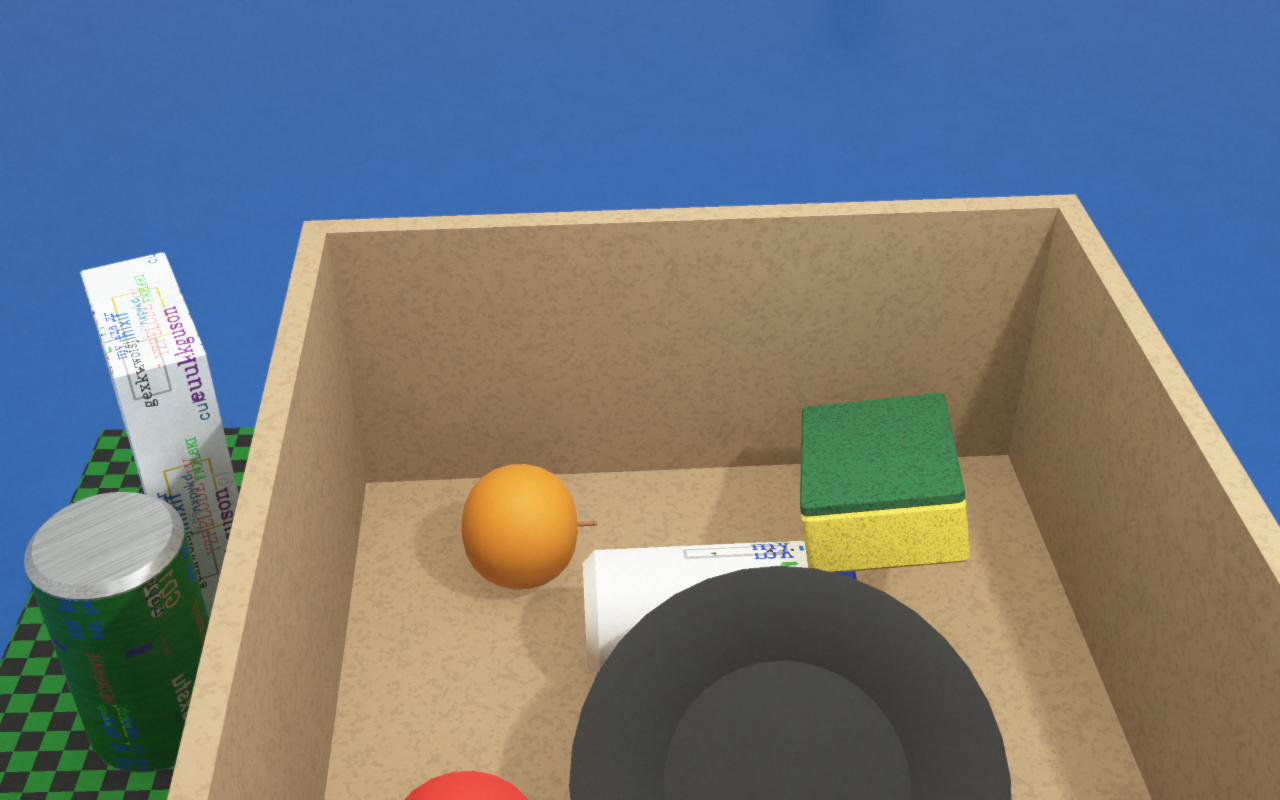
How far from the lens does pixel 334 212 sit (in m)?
2.279

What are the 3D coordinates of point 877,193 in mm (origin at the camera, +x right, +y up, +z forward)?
(389, 339, 2325)

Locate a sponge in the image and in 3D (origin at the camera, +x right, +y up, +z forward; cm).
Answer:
(881, 485), at (11.1, -3.9, 65.4)

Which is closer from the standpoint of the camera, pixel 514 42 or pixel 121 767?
pixel 121 767

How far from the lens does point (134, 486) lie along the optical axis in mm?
818

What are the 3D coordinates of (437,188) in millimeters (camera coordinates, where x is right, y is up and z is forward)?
(-334, 349, 2340)

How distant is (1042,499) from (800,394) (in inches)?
5.66

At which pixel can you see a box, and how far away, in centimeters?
(167, 403), 61.6 centimeters

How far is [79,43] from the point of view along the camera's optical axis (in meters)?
2.795

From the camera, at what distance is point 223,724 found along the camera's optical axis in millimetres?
468

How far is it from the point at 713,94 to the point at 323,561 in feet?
6.786

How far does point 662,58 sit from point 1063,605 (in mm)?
2147

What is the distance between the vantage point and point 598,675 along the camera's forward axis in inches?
23.93

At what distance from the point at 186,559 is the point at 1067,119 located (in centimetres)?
221.7

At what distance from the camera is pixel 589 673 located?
0.703 metres

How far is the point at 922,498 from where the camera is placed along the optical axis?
0.639 m

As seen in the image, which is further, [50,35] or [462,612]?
[50,35]

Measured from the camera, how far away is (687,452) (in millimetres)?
817

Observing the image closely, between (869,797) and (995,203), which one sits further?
(995,203)
